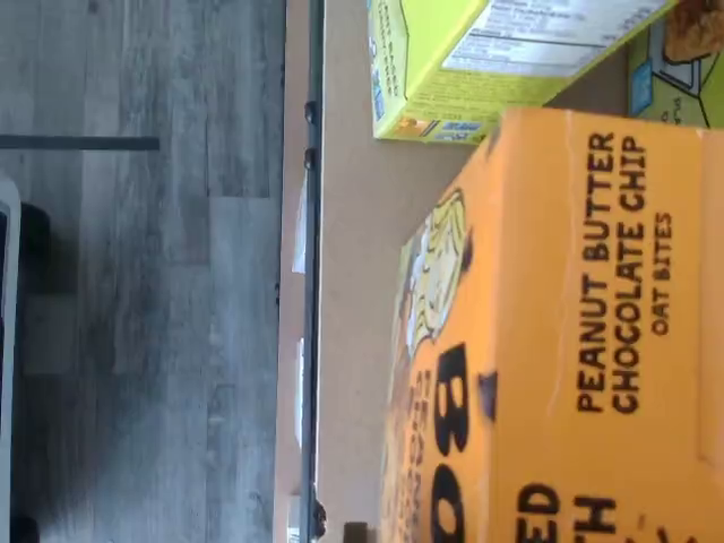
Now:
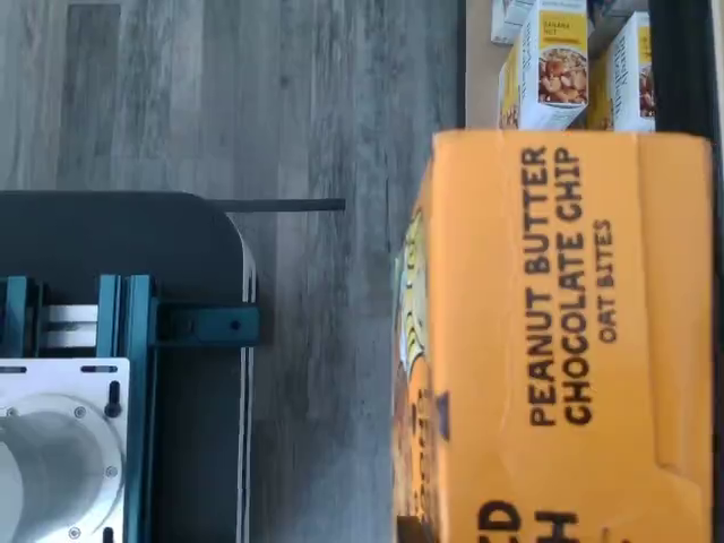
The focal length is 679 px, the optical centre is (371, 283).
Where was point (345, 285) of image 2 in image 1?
[158, 231]
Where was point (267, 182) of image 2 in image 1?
[72, 117]
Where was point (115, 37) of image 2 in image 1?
out of view
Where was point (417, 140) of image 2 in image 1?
[241, 79]
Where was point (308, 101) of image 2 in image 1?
[120, 29]
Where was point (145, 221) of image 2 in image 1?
out of view
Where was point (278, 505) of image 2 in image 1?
[80, 462]
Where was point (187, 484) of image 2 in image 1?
out of view
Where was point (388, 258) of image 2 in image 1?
[207, 203]
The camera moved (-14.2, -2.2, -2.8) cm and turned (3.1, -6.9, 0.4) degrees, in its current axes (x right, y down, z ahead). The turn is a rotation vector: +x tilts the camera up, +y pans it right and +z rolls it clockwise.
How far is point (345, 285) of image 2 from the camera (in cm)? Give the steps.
In image 1: (158, 231)
Lens distortion: small
With the camera's turn undone = (158, 231) rotated by (-3.1, 6.9, -0.4) degrees = (245, 270)
Disparity in x = 245 − 345 = -100 px
Pixels from centre = 245 − 371 = -126 px
Depth = (focal length × move right − pixels from centre × move ahead) ÷ disparity = (679 × (-14.2) − (-126) × (-2.8)) ÷ (-100) = (-9641.8 − 352.8) ÷ (-100) = -9994.6 ÷ (-100) = 99.9 cm
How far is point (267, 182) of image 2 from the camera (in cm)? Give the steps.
In image 1: (72, 117)
Lens distortion: small
With the camera's turn undone = (72, 117) rotated by (-3.1, 6.9, -0.4) degrees = (167, 164)
Disparity in x = 167 − 267 = -100 px
Pixels from centre = 167 − 371 = -204 px
Depth = (focal length × move right − pixels from centre × move ahead) ÷ disparity = (679 × (-14.2) − (-204) × (-2.8)) ÷ (-100) = (-9641.8 − 571.2) ÷ (-100) = -10213 ÷ (-100) = 102.1 cm
